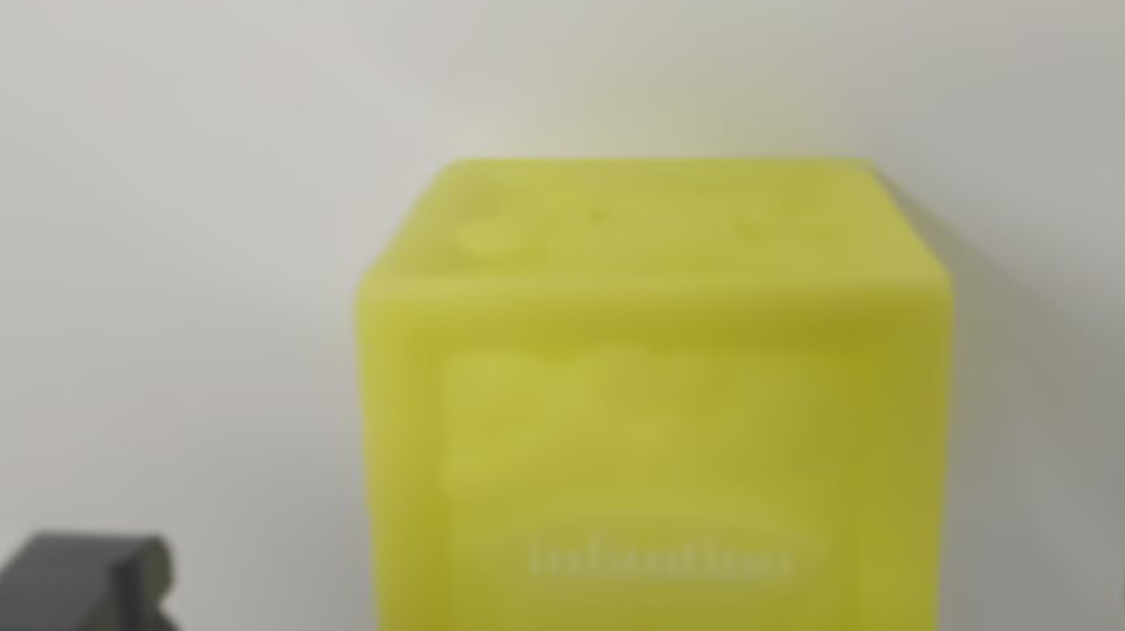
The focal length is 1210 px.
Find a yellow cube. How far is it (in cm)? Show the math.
Pixel: (656, 380)
Edges: (368, 482), (941, 482)
Size in the image = 941 - 368 = 573 px
Real size: about 5.5 cm
Distance from the camera = focal length * real size / size in the image = 1210 * 5.5 / 573 = 11.6 cm
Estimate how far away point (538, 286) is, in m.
0.113
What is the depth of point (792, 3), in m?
0.153
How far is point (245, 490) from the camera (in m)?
0.170
